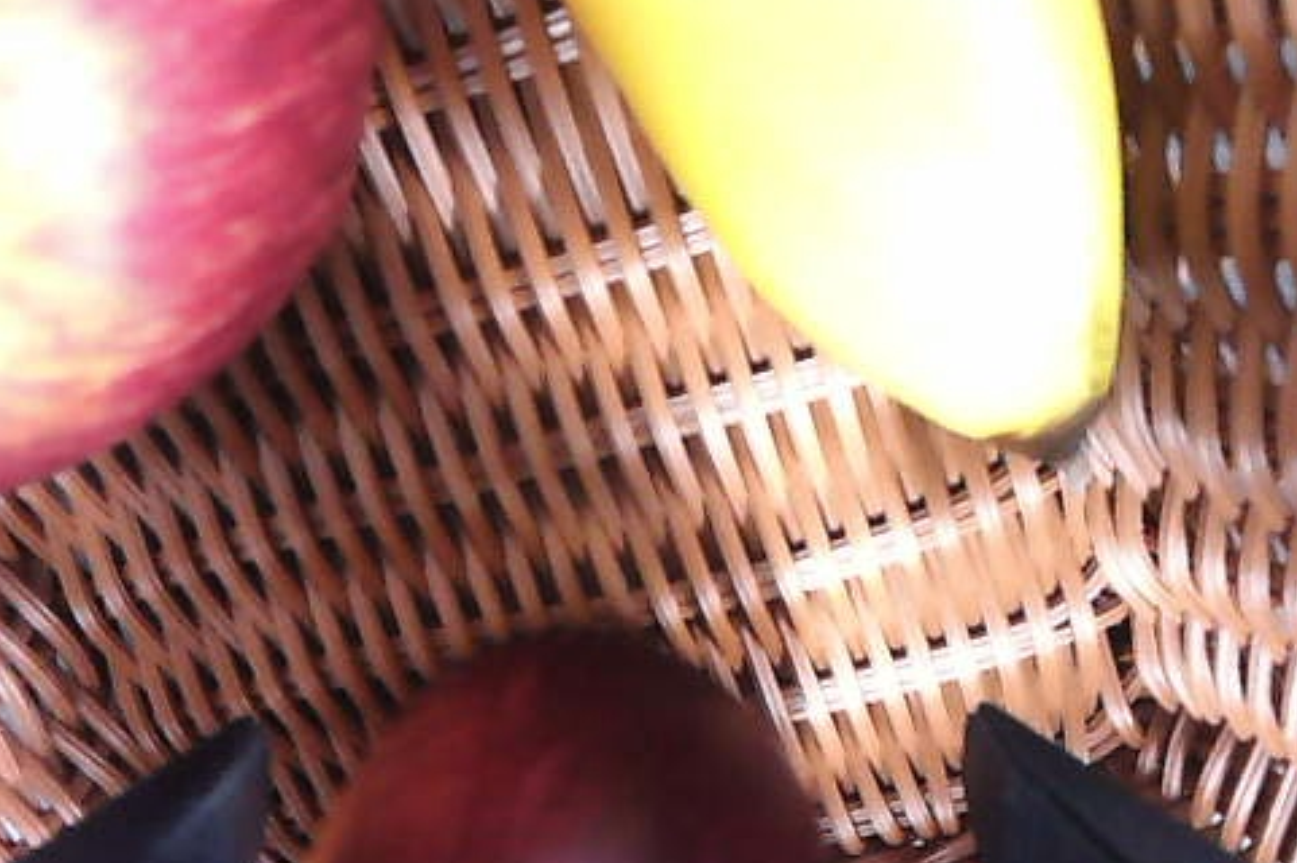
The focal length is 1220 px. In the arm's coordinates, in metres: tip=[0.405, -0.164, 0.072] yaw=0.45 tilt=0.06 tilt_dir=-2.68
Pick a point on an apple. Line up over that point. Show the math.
Apple: at (9, 130)
Where the gripper would land: (649, 565)
Error right in the picture: about -0.040 m
Error up in the picture: about 0.063 m
Picture right, in the arm's axes = (cos(yaw), sin(yaw)) = (cos(0.45), sin(0.45)) = (0.900, 0.435)
Picture up, in the arm's axes = (-sin(yaw), cos(yaw)) = (-0.435, 0.900)
Move = error right * picture right + error up * picture up = -0.040 * (0.900, 0.435) + 0.063 * (-0.435, 0.900) = (-0.063, 0.039) m
Target = tip + move = (0.405, -0.164) + (-0.063, 0.039) = (0.342, -0.125) m
Distance to move = sqrt((-0.063)^2 + 0.039^2) = 0.074 m
Lined up before the move (within 0.02 m)? 0.074 >= 0.02, so no
